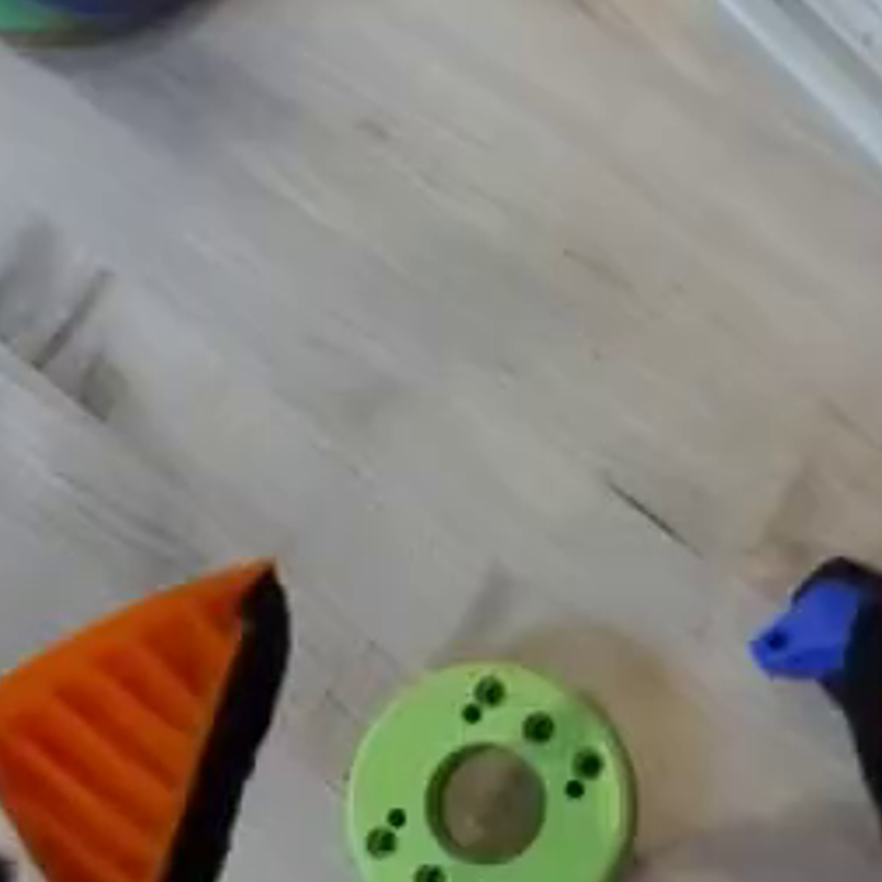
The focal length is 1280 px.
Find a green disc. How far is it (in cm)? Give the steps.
Location: (488, 810)
Edges: (348, 806), (631, 806)
Apparent size = 631 - 348 = 283 px
True size ~ 8.9 cm
Depth = focal length * true size / apparent size = 1280 * 8.9 / 283 = 40.3 cm
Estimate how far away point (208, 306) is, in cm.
46.3
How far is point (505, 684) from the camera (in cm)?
40.2
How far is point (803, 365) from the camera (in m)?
0.432
